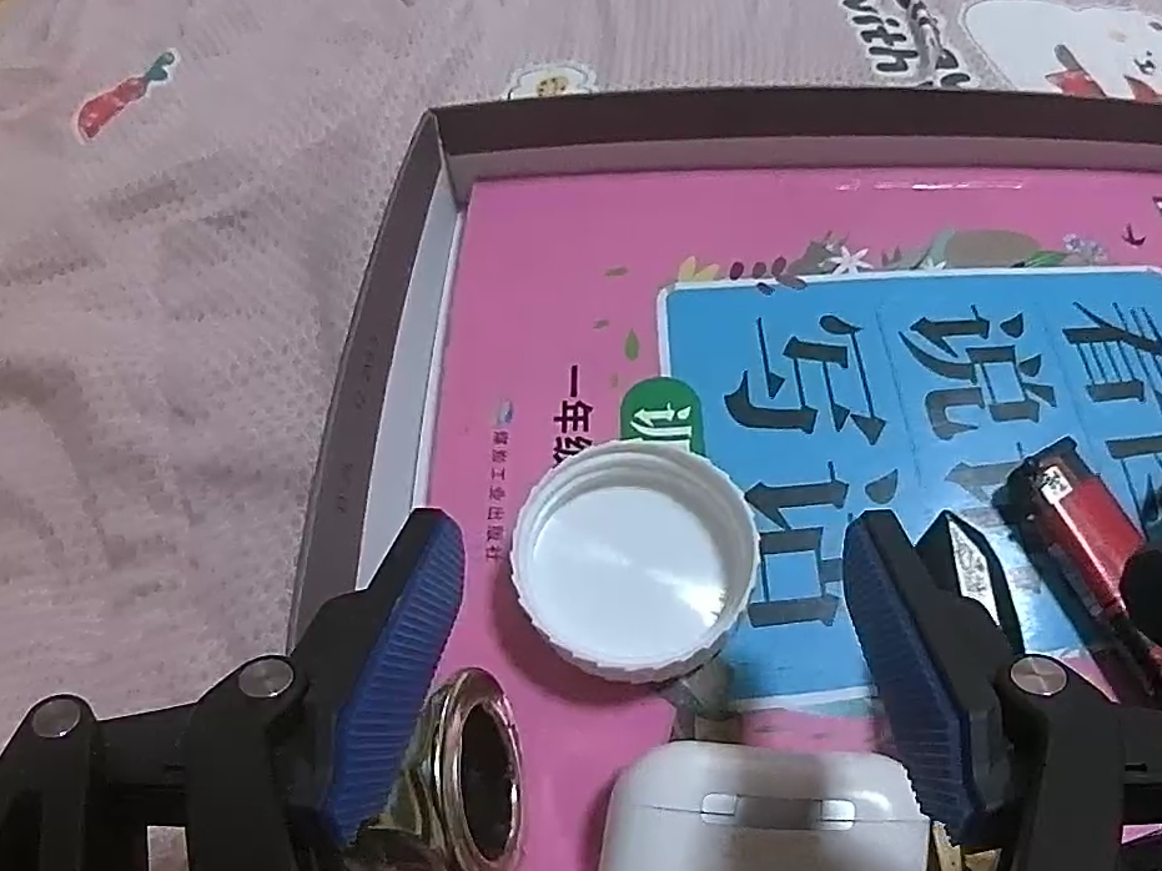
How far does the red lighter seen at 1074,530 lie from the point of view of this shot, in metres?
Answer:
Around 0.153 metres
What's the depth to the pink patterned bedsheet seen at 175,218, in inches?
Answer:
Around 9.0 inches
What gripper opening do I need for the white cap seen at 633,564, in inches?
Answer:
Around 2.0 inches
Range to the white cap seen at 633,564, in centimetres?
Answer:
Around 15.3 centimetres
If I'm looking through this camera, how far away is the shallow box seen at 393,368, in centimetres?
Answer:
Around 18.5 centimetres
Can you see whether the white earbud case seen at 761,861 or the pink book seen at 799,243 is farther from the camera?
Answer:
The pink book
